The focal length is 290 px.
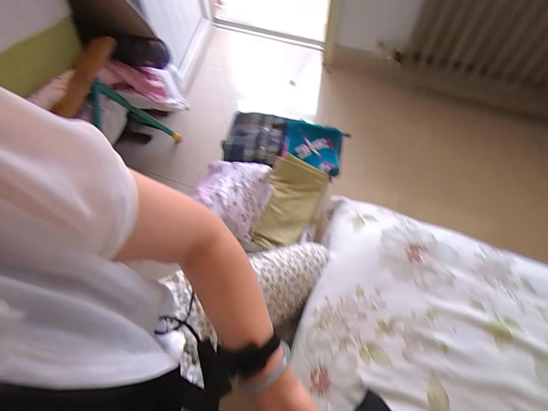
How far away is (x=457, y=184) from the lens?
154.8cm

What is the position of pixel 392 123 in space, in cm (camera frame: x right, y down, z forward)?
(68.1, -47.0, 162.8)

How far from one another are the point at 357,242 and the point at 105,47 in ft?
2.817

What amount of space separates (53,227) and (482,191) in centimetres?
177.5

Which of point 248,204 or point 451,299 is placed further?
point 248,204

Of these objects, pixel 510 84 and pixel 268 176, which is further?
pixel 510 84

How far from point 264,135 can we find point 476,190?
1.239 meters

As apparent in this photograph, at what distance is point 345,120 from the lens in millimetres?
1732

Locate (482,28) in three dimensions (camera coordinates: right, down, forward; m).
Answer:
(0.870, -0.739, 1.163)

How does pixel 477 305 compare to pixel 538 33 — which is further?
pixel 538 33

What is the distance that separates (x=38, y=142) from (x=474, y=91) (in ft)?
5.486

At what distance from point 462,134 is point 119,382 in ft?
5.708

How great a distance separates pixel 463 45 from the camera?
4.056ft

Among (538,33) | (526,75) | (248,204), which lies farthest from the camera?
(526,75)

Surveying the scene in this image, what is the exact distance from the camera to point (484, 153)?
1440mm

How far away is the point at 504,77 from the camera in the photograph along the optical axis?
123.4 cm

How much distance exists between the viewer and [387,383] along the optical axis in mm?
454

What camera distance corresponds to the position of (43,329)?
18.1 cm

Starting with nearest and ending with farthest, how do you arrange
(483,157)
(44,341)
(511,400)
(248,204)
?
(44,341) → (511,400) → (248,204) → (483,157)

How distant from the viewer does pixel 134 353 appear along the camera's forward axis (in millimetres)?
247

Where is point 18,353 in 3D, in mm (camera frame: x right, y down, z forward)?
(-141, 82, 170)

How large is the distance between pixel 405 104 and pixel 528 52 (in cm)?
52.2

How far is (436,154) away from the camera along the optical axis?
5.204 ft
